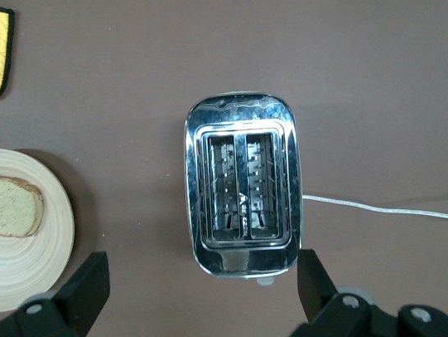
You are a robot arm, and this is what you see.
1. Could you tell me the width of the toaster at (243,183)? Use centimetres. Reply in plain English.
The true width of the toaster at (243,183) is 15.4 cm.
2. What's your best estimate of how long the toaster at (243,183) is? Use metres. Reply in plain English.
Lengthwise, the toaster at (243,183) comes in at around 0.247 m.
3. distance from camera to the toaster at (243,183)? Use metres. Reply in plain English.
The range from the camera to the toaster at (243,183) is 0.427 m.
